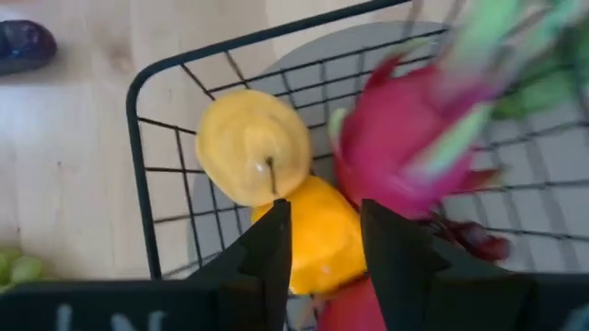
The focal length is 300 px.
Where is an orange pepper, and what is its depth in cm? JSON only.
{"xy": [317, 240], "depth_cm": 18.8}
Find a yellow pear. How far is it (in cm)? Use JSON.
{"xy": [253, 152], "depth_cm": 17.2}
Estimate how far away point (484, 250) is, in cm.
19.1
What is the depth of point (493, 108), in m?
0.250
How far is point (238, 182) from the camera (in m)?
0.179
